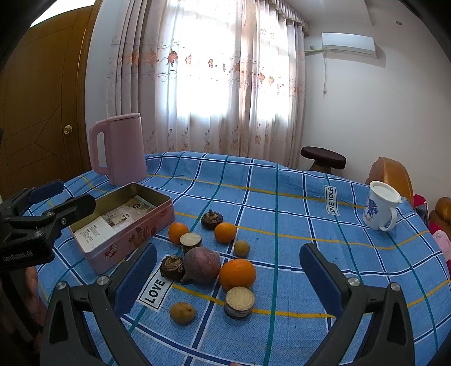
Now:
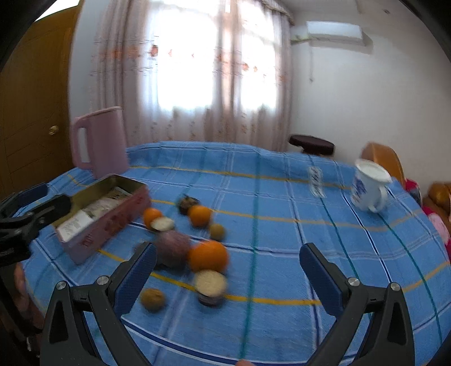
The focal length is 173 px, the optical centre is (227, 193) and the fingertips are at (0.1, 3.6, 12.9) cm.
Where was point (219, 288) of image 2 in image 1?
[247, 303]
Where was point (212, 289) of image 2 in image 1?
[241, 304]
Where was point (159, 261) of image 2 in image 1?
[189, 276]
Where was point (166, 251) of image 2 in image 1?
[196, 268]
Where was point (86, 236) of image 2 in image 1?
[110, 246]
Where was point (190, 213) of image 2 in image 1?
[215, 229]
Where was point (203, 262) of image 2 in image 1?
[233, 279]
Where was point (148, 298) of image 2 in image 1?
[179, 312]
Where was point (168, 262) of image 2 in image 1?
[198, 278]
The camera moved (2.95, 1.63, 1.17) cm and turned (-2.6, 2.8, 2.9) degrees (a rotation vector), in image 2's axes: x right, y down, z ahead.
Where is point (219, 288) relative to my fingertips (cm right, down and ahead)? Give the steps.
Match in image 1: (247, 303)
Lens distortion: too large to triangulate
Depth by eye ≈ 15.1 cm
Right of the camera ≈ -0.8 cm
Down from the camera ≈ 9.3 cm
Offset = (right, down, depth) - fingertips = (-0.8, 9.3, 15.1) - (0.1, 3.6, 12.9) = (-0.9, 5.7, 2.2) cm
If I closed now, would that point be between the fingertips? no
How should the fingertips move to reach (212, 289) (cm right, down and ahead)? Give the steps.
Match in image 1: (241, 304)
Lens distortion: too large to triangulate
Depth by eye ≈ 15.0 cm
Right of the camera ≈ -1.5 cm
Down from the camera ≈ 9.4 cm
Offset = (right, down, depth) - fingertips = (-1.5, 9.4, 15.0) - (0.1, 3.6, 12.9) = (-1.6, 5.8, 2.1) cm
If I closed now, would that point be between the fingertips? no
